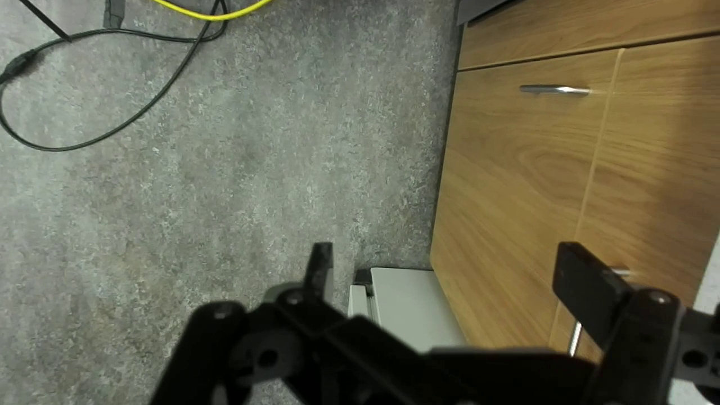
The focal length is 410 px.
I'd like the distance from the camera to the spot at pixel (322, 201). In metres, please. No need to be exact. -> About 1.07 m.
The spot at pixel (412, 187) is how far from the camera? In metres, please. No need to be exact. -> Approximately 1.06 m.
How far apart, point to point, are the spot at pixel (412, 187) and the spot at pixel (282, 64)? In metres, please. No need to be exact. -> roughly 0.44 m
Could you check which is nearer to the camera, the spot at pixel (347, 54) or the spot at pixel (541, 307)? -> The closer one is the spot at pixel (541, 307).
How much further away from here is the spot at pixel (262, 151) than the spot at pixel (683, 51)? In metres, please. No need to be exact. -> About 0.75 m further away.
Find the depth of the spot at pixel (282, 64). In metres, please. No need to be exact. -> Maybe 0.98 m.
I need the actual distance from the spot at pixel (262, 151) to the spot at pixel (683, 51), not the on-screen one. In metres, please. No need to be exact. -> It comes to 0.88 m.
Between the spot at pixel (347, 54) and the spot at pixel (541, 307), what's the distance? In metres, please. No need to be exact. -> 0.74 m
